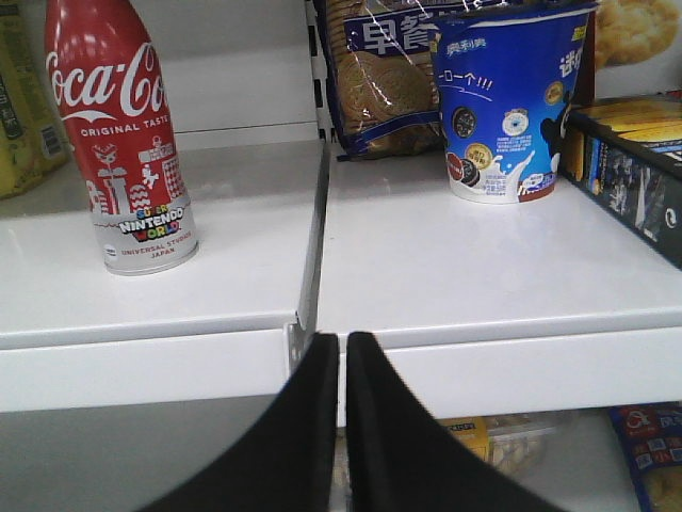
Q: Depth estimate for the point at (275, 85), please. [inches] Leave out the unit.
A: 21.0
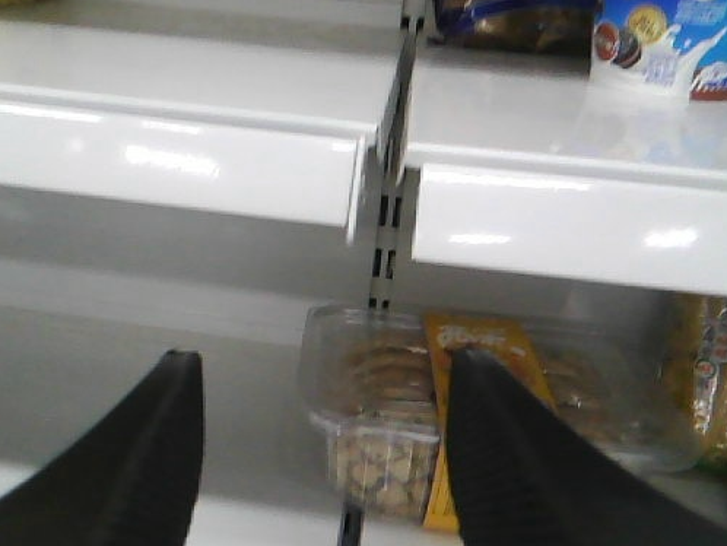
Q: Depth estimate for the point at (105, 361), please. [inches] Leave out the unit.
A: 24.8
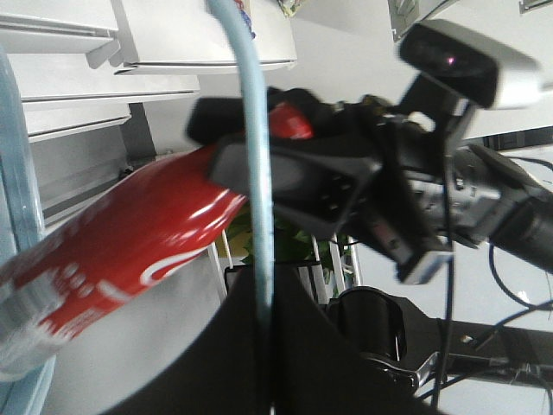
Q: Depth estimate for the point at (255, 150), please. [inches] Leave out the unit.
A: 3.8
